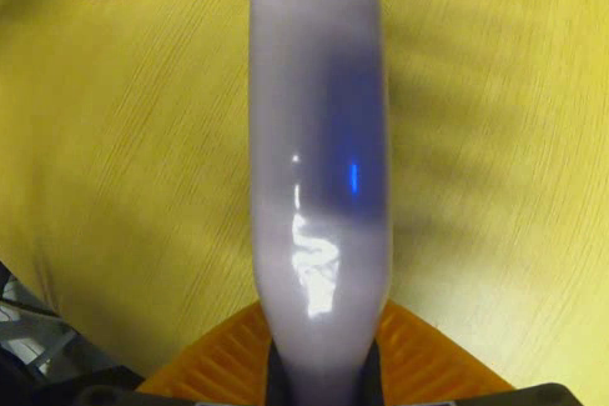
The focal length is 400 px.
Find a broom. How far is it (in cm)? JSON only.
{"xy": [317, 146], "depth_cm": 9.1}
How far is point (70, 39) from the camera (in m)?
0.246
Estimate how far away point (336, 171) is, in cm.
9.1
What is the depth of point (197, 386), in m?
0.080
